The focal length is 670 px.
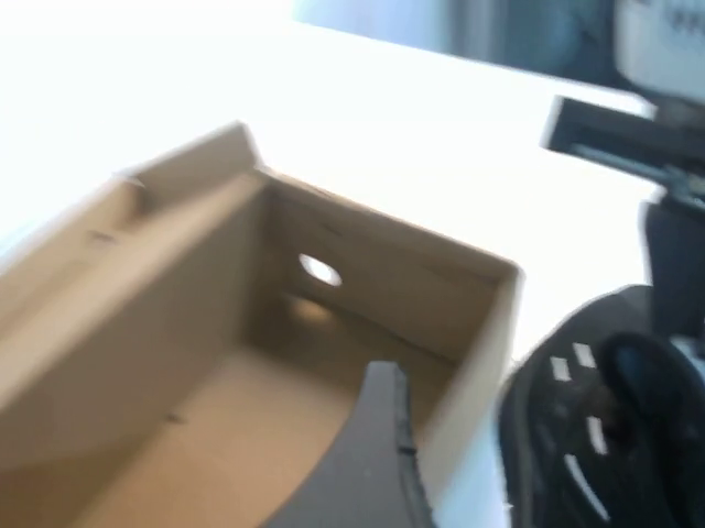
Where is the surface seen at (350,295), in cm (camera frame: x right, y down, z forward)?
(0.2, 1.4, 56.1)

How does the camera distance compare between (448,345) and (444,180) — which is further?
(444,180)

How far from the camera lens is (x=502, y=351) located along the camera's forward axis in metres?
0.44

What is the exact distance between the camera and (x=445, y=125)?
0.76 m

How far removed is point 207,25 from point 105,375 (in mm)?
680

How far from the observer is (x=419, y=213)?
2.157ft

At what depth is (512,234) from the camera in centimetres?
62.8

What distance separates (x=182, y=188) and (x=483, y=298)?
27.9 cm

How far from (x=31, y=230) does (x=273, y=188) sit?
0.31 m

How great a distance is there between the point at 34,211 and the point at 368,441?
2.248ft

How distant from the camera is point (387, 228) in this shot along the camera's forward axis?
0.48 m

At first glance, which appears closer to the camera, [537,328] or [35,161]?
[537,328]

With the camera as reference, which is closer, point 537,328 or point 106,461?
point 106,461

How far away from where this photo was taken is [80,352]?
0.43 metres

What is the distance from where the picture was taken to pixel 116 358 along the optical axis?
0.46 meters

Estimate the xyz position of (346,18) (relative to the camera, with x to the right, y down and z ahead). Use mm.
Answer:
(-4, -424, 1090)

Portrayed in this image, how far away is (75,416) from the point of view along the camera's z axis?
0.44 metres

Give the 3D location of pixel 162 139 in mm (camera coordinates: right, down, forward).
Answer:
(-216, -163, 779)

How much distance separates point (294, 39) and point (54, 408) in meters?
0.67

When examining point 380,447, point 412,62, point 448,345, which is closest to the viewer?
point 380,447

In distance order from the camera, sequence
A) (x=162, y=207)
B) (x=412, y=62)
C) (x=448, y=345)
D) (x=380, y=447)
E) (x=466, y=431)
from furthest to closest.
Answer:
(x=412, y=62) > (x=162, y=207) > (x=448, y=345) > (x=466, y=431) > (x=380, y=447)

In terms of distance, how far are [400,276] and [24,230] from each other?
1.324 ft

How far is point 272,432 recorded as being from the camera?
50.4cm
